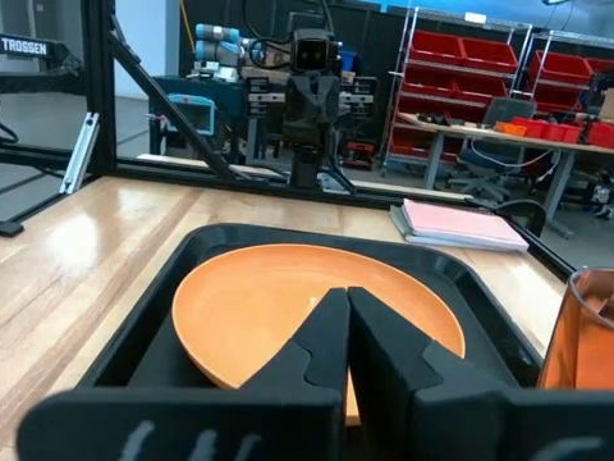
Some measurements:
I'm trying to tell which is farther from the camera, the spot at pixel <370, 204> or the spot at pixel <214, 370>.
spot at pixel <370, 204>
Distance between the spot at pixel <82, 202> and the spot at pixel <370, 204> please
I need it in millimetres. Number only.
472
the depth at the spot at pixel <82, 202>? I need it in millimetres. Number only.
604
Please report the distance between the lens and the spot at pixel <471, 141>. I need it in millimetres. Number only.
3846
